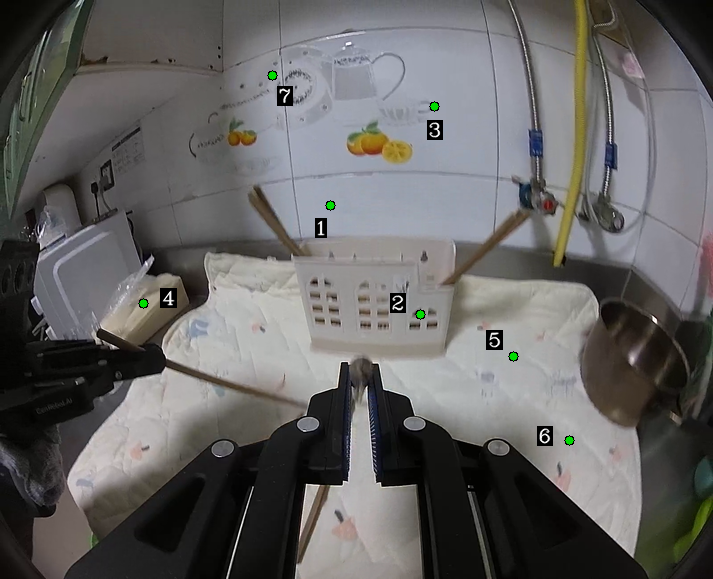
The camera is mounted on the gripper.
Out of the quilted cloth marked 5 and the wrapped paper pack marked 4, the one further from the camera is the wrapped paper pack.
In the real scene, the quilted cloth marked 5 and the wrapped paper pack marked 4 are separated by 27.0 in, point to point.
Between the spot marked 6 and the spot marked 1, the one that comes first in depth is the spot marked 6.
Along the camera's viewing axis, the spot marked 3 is 12.3 in out.
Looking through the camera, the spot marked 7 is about 12.8 in away.
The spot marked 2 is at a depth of 12.9 in.
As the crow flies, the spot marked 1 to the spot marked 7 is 10.4 in.
